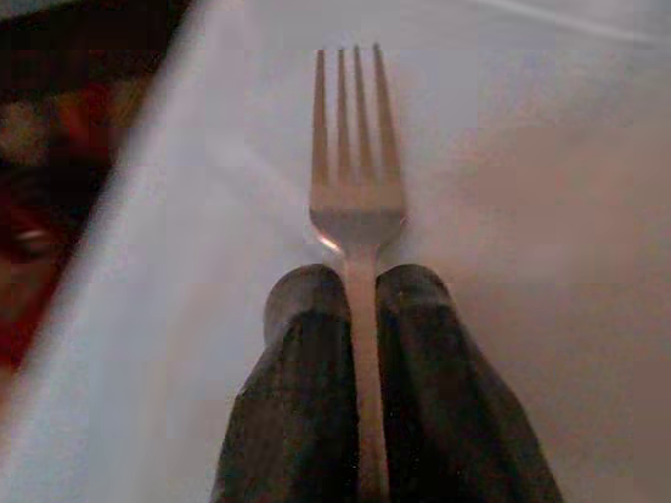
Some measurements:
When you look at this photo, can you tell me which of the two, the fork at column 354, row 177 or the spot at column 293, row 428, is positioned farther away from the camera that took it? The fork at column 354, row 177.
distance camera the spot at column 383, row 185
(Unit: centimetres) About 12.2 cm.
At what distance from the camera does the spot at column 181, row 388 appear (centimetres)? About 10.4 cm.
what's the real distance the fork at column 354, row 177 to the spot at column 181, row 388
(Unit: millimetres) About 64 mm.
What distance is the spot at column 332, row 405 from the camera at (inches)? About 2.4 in.
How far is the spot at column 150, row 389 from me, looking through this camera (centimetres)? About 10.4 cm.
